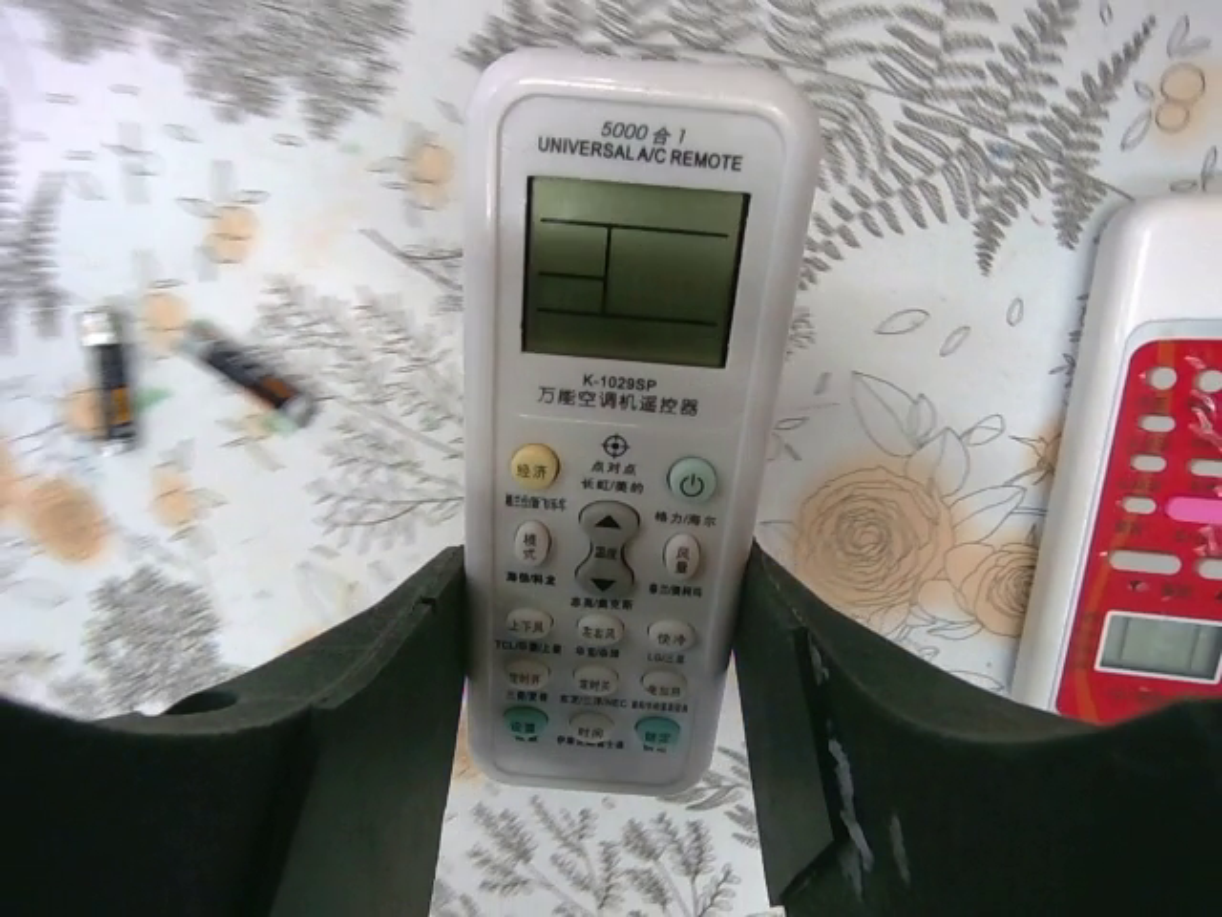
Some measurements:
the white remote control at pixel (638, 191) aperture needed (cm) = 4.6
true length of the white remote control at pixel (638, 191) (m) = 0.122
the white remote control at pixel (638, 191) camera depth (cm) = 10.2
